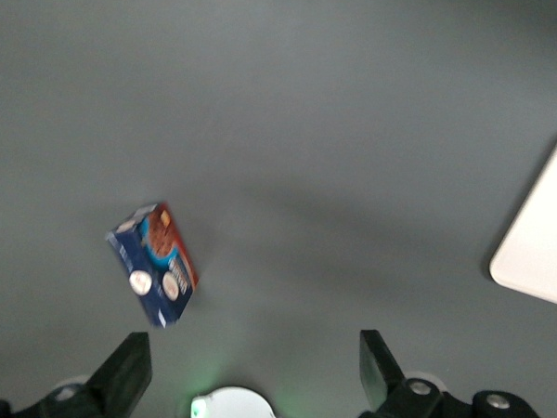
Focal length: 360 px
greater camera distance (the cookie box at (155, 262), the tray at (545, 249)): tray
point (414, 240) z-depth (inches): 23
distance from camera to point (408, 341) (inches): 26
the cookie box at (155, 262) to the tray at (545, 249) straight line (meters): 0.60
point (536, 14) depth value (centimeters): 47
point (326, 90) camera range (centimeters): 52
